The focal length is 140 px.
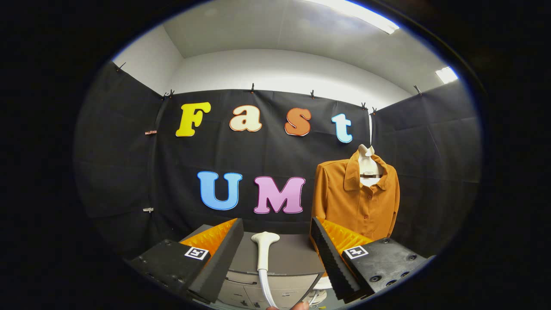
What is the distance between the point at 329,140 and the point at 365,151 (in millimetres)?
575

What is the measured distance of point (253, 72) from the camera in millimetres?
1031

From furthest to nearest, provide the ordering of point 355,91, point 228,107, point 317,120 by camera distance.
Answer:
1. point 355,91
2. point 317,120
3. point 228,107

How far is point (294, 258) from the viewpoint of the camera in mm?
384

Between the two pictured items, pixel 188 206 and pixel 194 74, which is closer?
pixel 188 206

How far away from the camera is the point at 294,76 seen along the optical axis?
1091mm

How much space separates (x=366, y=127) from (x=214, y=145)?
4.388 feet

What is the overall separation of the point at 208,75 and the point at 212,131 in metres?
0.716

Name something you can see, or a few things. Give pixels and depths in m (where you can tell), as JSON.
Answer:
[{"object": "garment steamer", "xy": [263, 252], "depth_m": 0.402}, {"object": "orange shirt", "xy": [355, 202], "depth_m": 0.439}, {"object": "small square black-and-white marker tag", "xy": [199, 252]}, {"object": "black cloth wall", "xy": [129, 172]}, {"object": "white hanger form", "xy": [368, 165]}, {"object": "grey cabinet", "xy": [288, 258], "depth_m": 0.382}]

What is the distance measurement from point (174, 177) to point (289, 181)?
2.742 ft

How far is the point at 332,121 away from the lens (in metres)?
1.056

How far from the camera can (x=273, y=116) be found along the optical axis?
100.4 cm

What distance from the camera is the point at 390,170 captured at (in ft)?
1.547

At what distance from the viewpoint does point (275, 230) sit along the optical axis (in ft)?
2.952

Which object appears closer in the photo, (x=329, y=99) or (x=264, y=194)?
(x=264, y=194)

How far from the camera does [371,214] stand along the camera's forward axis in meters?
0.427

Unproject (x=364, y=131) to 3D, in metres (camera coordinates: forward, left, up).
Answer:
(1.121, -0.808, 0.310)

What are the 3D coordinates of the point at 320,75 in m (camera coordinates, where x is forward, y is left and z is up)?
(1.142, -0.427, 0.989)
